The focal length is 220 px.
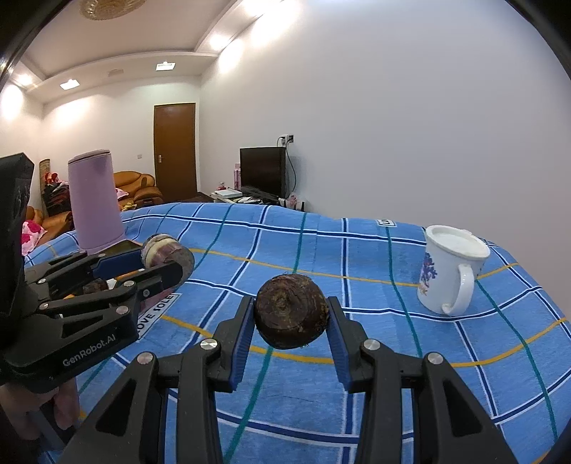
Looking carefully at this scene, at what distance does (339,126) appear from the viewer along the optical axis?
4.382 feet

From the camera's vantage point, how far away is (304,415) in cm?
12.9

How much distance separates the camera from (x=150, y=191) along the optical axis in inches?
117.58

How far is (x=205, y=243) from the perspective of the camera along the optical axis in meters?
0.380

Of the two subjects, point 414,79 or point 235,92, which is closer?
point 414,79

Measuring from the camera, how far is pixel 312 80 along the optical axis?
1371 millimetres

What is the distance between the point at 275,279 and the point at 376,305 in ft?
0.620

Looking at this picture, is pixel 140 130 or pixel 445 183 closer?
pixel 445 183

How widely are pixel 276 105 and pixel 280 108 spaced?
0.080 meters

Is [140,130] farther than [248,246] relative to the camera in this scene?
Yes

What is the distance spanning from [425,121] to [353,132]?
513 millimetres

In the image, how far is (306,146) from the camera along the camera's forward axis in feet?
5.344

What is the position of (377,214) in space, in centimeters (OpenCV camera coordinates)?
(56.3, -20.1, 129.9)

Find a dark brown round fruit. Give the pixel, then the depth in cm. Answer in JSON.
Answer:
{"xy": [291, 315], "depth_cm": 10.2}

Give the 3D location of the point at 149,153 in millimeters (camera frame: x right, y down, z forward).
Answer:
(-2651, -1774, 3304)

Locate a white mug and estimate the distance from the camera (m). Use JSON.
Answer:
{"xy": [451, 271], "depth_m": 0.204}

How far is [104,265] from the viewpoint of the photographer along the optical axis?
125mm

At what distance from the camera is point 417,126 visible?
92.0 centimetres

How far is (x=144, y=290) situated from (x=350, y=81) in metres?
1.621
